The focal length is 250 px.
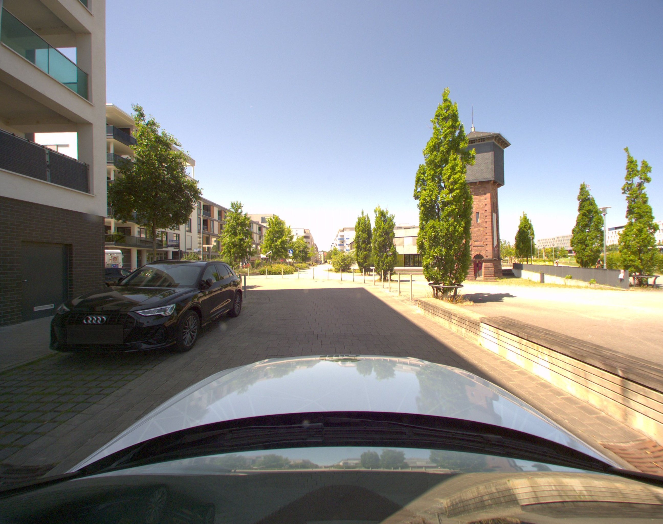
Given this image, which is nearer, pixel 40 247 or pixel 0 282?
pixel 0 282

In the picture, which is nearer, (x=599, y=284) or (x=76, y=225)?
(x=76, y=225)

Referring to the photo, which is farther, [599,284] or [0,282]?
[599,284]

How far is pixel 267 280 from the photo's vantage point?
2081 centimetres

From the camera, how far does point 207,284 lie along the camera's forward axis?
525cm

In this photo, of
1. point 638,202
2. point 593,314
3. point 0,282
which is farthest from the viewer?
point 638,202

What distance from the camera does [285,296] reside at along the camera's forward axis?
10.9 meters

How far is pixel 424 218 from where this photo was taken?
9.24m

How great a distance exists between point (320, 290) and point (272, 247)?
2828cm

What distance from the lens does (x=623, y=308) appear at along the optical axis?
802 centimetres

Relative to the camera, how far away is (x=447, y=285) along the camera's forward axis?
8523 millimetres

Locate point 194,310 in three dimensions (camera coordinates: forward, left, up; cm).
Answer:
(465, 266, -93)

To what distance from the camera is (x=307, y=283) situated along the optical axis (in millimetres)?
17383

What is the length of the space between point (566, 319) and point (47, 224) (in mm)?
13998

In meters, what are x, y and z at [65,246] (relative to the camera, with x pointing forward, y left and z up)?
(7.17, 7.83, 0.41)

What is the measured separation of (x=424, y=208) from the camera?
8.78 metres

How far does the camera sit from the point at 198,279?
605 centimetres

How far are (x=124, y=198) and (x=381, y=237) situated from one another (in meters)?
14.8

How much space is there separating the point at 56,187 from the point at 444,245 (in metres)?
11.6

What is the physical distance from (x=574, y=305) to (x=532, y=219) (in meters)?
35.5

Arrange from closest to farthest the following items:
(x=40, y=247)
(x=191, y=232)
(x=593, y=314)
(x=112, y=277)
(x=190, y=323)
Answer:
1. (x=112, y=277)
2. (x=190, y=323)
3. (x=40, y=247)
4. (x=593, y=314)
5. (x=191, y=232)

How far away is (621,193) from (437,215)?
12.0 metres

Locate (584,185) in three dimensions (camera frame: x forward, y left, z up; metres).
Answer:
(18.36, -18.40, 5.50)
